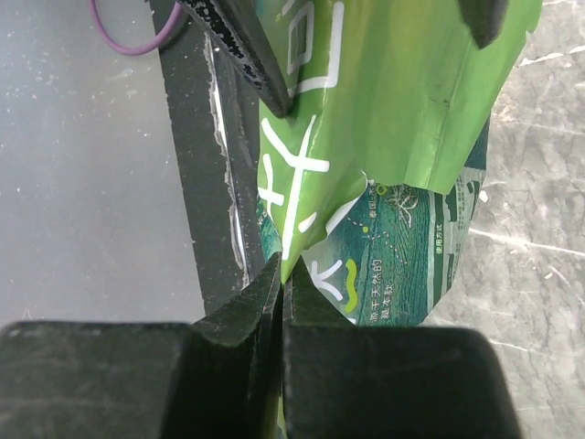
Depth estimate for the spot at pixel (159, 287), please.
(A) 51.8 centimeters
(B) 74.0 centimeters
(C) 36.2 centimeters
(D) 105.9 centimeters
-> (C)
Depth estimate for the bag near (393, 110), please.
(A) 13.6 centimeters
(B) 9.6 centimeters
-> (A)
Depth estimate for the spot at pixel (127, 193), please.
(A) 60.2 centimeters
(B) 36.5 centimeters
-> (B)
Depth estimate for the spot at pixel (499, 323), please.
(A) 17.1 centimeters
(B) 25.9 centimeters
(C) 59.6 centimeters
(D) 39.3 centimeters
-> (B)
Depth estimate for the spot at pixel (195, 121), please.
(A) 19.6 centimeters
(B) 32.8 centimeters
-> (B)
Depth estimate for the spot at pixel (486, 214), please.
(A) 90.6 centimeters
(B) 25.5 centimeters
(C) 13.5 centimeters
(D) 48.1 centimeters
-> (B)
